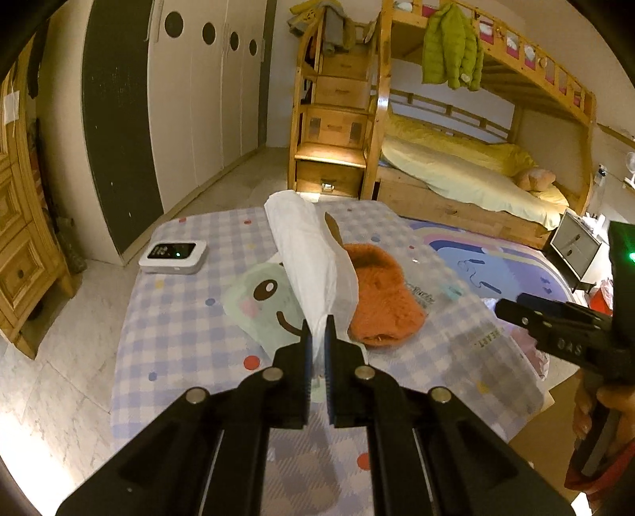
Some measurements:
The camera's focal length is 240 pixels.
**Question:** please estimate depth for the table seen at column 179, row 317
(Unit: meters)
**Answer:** 0.229 meters

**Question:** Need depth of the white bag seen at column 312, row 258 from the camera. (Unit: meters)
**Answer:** 0.129 meters

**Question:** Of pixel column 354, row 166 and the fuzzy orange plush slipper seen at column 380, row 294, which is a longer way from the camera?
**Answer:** pixel column 354, row 166

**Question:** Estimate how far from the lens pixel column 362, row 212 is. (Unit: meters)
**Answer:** 0.446 meters

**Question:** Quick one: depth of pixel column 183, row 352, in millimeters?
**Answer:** 198 millimeters

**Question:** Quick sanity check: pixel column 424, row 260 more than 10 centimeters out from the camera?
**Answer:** yes

